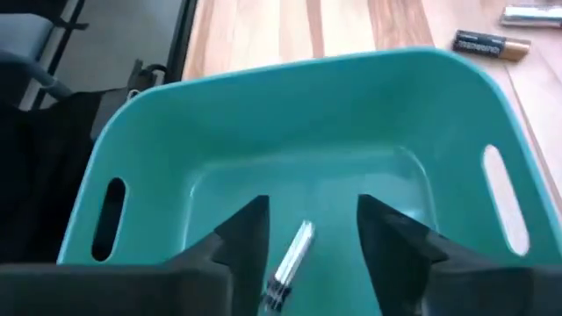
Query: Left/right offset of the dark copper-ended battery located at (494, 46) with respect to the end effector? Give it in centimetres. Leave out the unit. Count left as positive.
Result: -14.2
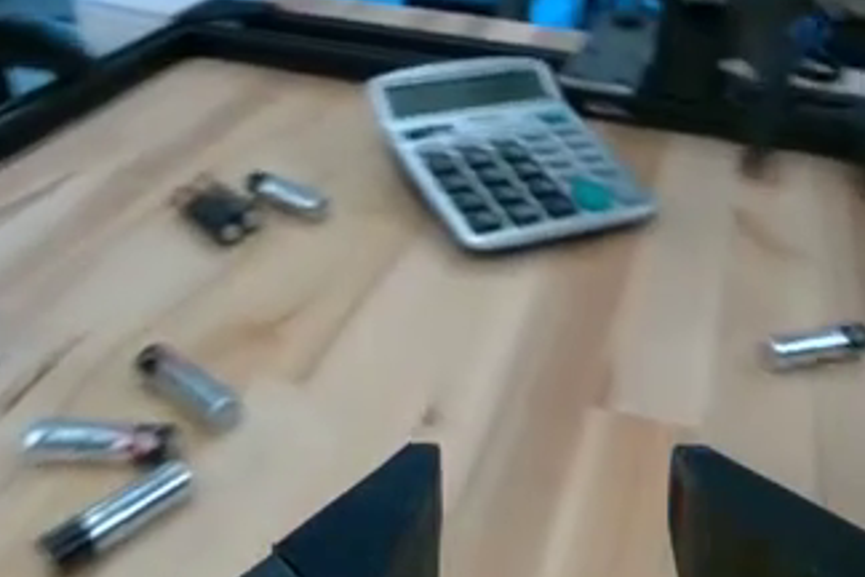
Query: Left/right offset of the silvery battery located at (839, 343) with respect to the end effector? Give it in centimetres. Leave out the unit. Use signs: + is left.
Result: -14.6
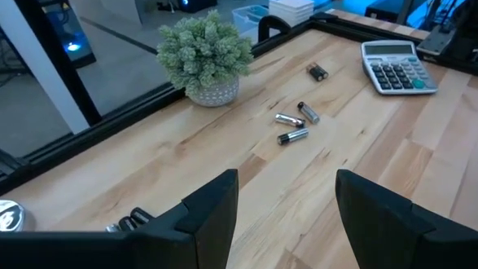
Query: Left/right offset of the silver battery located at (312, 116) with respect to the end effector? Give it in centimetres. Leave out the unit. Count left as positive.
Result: -7.1
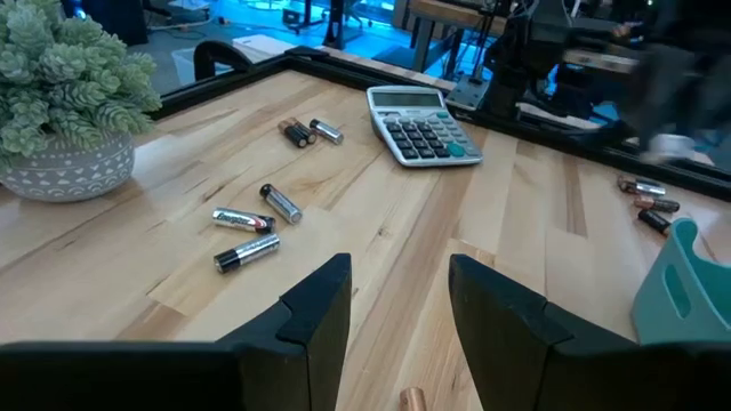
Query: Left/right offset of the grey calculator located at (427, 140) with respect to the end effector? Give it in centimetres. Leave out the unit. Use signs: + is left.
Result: -6.3
